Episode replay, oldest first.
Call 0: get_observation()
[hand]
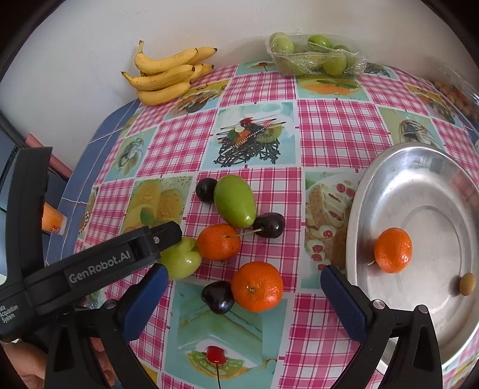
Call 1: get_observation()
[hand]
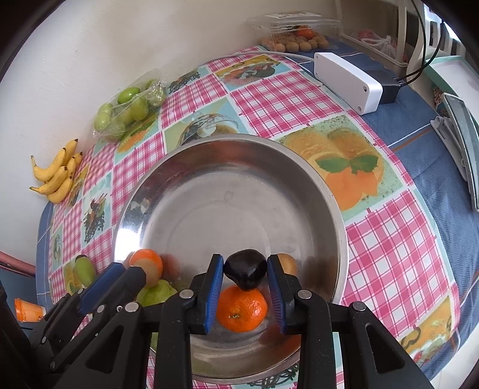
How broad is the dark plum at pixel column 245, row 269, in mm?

27 mm

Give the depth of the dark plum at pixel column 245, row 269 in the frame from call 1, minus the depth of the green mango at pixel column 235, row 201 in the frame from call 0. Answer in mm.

-37 mm

